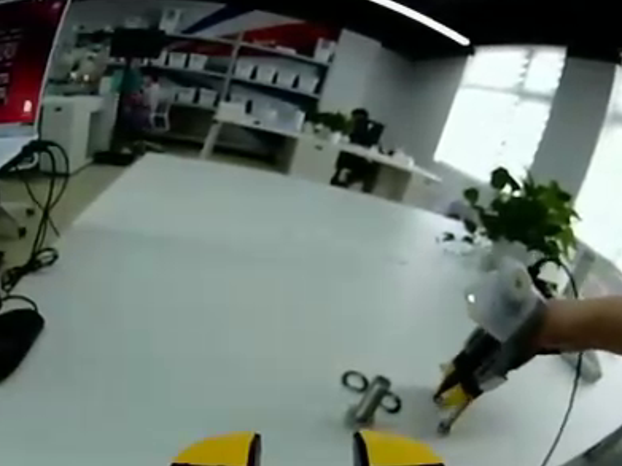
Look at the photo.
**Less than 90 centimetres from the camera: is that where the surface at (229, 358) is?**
yes

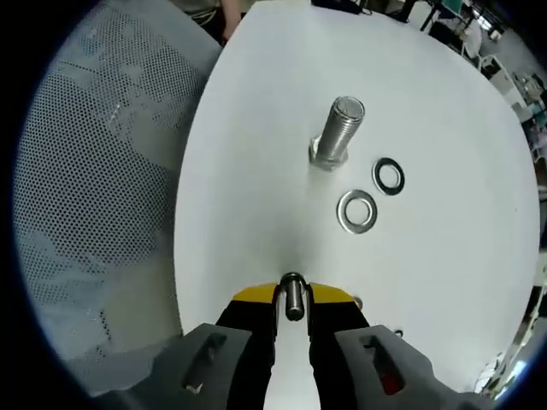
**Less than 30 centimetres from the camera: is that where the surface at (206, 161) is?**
yes

